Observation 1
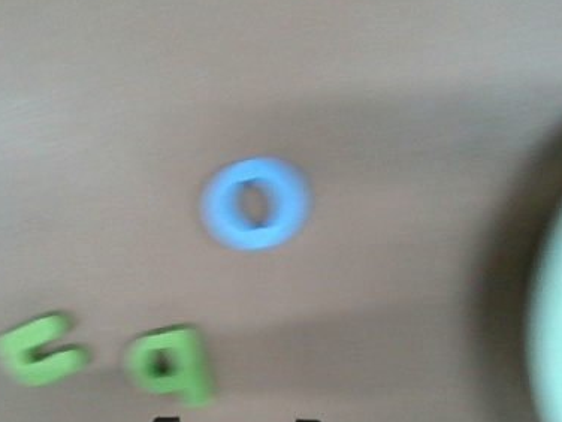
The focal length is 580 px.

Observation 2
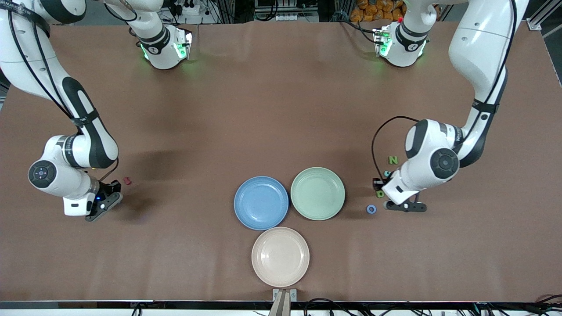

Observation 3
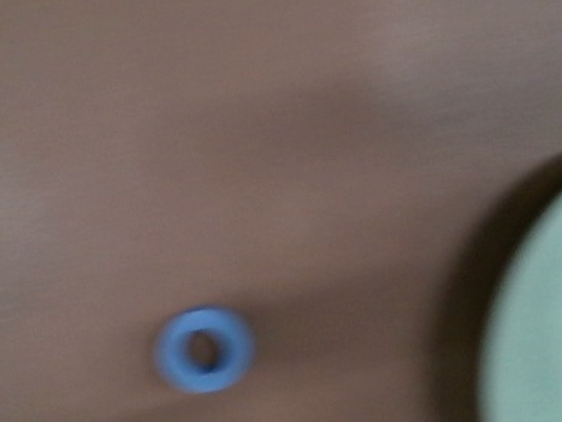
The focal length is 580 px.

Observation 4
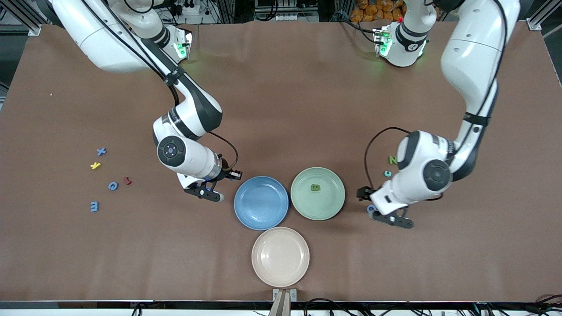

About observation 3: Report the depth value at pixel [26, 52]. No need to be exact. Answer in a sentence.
The camera is separated from pixel [26, 52] by 22cm.
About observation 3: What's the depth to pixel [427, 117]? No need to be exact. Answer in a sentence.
The z-distance from the camera to pixel [427, 117] is 24cm.
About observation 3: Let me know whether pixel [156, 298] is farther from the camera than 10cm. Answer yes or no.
yes
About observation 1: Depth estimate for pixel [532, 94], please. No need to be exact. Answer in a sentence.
The camera sees pixel [532, 94] at a depth of 22cm.
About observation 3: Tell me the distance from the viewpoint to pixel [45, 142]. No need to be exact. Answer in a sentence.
From where the picture was taken, pixel [45, 142] is about 22cm away.
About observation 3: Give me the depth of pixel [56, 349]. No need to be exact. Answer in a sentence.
The range from the camera to pixel [56, 349] is 22cm.
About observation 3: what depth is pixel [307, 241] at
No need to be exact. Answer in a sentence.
Pixel [307, 241] sits 23cm from the camera.
